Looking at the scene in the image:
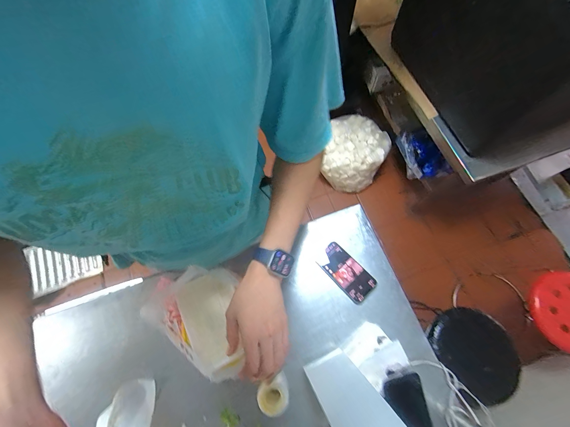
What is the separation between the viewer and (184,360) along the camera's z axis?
0.569 meters

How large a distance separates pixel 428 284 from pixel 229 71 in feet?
5.112

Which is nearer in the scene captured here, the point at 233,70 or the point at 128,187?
the point at 233,70

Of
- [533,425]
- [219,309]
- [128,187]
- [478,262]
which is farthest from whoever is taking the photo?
[478,262]

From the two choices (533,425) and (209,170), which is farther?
(533,425)

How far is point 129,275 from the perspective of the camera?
136.1 centimetres

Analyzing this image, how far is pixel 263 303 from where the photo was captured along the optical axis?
0.363 metres

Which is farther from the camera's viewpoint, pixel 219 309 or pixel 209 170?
pixel 219 309

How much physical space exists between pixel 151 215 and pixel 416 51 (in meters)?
1.240

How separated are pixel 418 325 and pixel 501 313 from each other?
44.55 inches

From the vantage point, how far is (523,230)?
61.04 inches

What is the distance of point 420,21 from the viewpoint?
0.988m

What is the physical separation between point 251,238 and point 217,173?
0.798ft

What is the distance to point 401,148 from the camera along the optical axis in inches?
54.21

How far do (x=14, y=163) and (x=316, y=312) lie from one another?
54.3 cm

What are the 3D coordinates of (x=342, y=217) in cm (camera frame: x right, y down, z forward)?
(14.5, 1.1, 64.4)

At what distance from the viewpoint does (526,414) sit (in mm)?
1110

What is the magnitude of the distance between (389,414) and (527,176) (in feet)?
6.362

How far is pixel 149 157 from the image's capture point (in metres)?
0.229

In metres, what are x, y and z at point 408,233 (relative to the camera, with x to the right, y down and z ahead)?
(0.721, 0.119, 1.499)

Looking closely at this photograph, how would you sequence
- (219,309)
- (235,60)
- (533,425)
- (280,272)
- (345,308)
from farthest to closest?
(533,425) > (345,308) > (219,309) > (280,272) > (235,60)

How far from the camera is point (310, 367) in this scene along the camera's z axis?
481 mm

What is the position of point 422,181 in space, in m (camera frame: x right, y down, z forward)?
(0.770, -0.176, 1.429)
